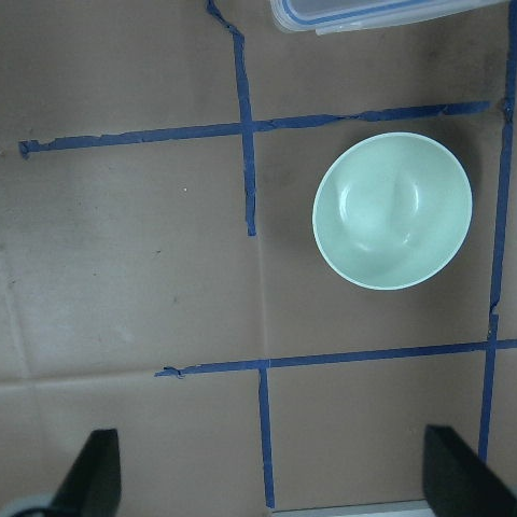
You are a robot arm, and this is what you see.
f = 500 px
The bowl at (393, 199) is how far from the camera?
1: 87 cm 2: 162 cm 3: 46 cm 4: 25 cm
3
How wide is the bowl at (393, 199) from the gripper's point of view?
1: 13 cm 2: 8 cm
1
